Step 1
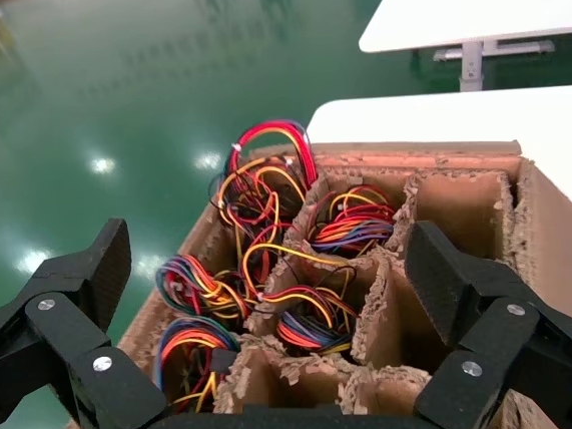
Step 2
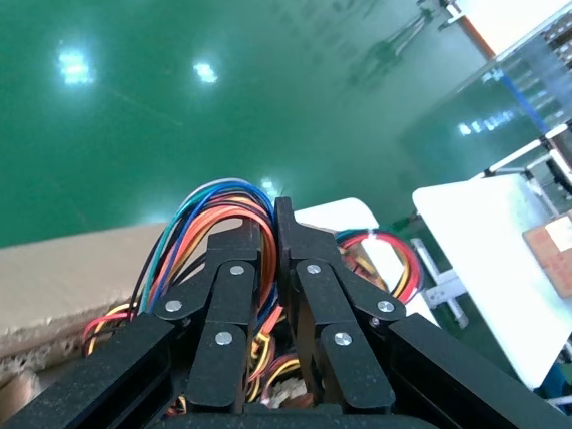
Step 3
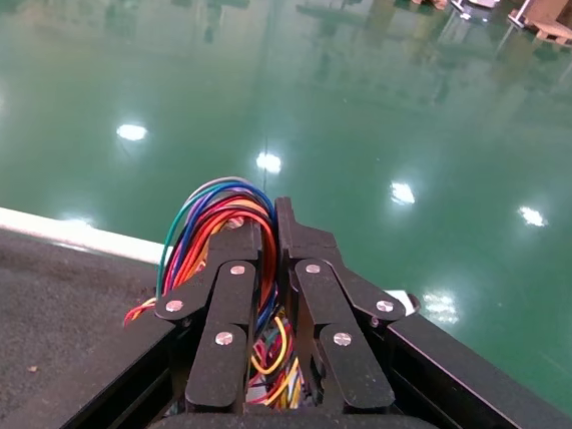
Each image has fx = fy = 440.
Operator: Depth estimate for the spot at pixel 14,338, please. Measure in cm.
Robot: 49.6
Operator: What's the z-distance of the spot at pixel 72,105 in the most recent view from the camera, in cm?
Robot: 225.2
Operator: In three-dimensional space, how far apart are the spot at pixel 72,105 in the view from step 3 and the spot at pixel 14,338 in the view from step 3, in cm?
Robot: 207.8
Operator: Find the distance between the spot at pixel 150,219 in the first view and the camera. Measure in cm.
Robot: 207.3
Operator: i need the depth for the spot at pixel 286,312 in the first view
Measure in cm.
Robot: 33.8
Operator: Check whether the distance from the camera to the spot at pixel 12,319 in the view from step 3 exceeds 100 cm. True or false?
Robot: false
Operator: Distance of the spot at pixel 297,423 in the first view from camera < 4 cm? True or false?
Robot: false
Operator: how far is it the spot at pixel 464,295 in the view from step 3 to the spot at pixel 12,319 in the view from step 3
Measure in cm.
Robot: 198.0
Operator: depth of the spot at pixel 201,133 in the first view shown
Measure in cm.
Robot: 251.4
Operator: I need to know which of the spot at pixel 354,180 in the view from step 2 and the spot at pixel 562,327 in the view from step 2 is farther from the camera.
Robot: spot at pixel 354,180 in the view from step 2
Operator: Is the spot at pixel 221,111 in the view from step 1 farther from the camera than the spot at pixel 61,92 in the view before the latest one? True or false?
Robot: true
